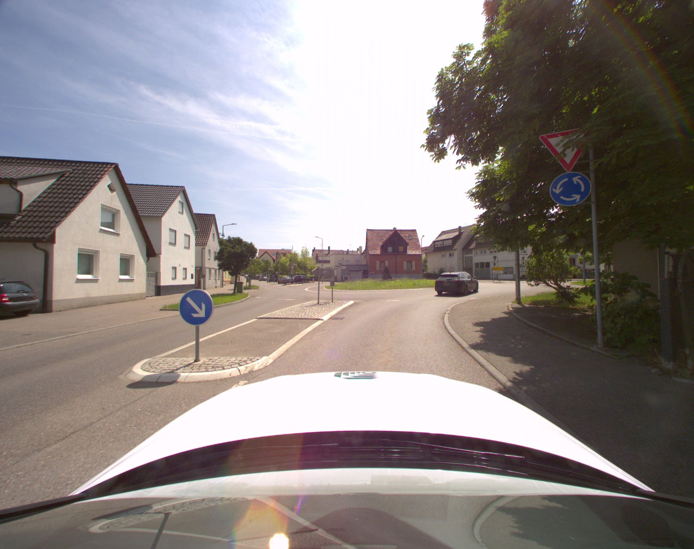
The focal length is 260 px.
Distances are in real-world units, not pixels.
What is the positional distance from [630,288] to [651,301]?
1.01 ft

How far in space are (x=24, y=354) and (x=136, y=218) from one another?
539 inches

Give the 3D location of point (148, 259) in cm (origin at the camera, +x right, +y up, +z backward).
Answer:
(-1501, 95, -1917)

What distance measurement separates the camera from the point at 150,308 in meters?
12.2

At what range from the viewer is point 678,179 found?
3.96 m

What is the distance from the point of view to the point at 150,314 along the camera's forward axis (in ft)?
33.5

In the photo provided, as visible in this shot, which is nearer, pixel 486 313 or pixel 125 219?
pixel 486 313

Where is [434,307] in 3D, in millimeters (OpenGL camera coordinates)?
(3377, -1398, -10613)

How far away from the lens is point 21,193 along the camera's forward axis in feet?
36.5

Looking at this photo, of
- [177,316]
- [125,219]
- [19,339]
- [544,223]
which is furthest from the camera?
[125,219]

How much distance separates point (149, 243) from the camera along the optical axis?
17.2m

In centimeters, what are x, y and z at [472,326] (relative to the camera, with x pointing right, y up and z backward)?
(307, -135, -662)

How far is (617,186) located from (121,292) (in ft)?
69.1

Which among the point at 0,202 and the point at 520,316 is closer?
the point at 520,316

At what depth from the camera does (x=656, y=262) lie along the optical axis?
362 cm

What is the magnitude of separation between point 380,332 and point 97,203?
16.0 meters

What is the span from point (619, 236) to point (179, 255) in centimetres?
2626

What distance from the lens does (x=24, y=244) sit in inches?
428

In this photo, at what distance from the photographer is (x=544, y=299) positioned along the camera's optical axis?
1005 cm

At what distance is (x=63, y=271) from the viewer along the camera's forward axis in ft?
37.3

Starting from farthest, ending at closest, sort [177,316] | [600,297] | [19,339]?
[177,316] > [19,339] > [600,297]

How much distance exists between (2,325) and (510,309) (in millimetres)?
15736

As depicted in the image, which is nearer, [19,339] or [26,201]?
[19,339]
